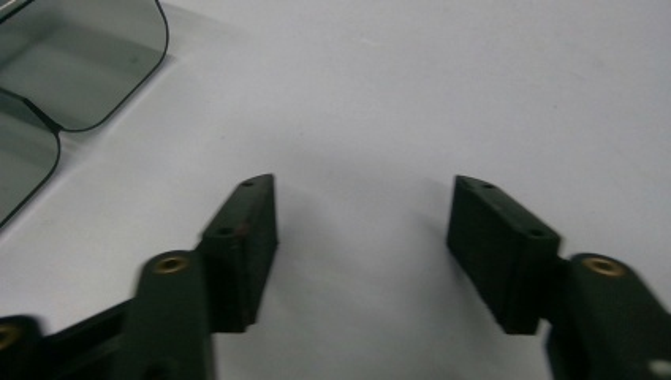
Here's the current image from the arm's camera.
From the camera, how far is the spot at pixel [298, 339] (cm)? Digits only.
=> 9
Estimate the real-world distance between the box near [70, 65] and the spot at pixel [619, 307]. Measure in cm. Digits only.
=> 19
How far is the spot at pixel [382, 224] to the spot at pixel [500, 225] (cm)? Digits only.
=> 4
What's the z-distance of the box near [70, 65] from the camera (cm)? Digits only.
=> 14
